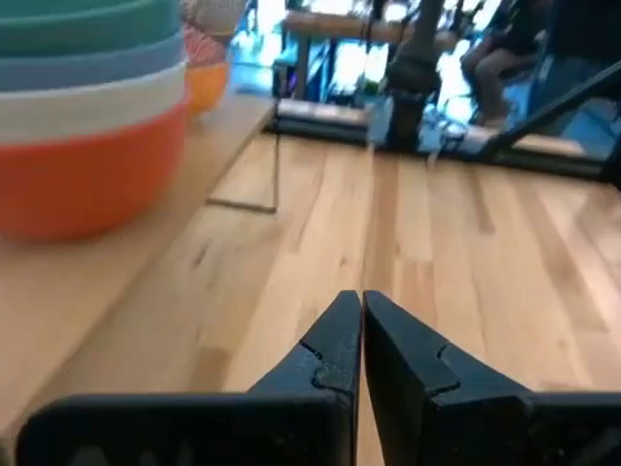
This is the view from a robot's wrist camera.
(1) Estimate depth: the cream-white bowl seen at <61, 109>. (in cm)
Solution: 17.8 centimetres
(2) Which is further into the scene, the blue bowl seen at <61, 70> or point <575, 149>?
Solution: point <575, 149>
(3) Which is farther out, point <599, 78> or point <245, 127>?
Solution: point <599, 78>
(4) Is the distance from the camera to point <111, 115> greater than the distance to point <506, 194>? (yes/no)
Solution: no
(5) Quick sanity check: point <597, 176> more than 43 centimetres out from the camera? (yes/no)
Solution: yes
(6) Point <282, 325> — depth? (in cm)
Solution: 40.9 centimetres
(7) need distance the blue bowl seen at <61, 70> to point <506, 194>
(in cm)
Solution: 66.5 centimetres
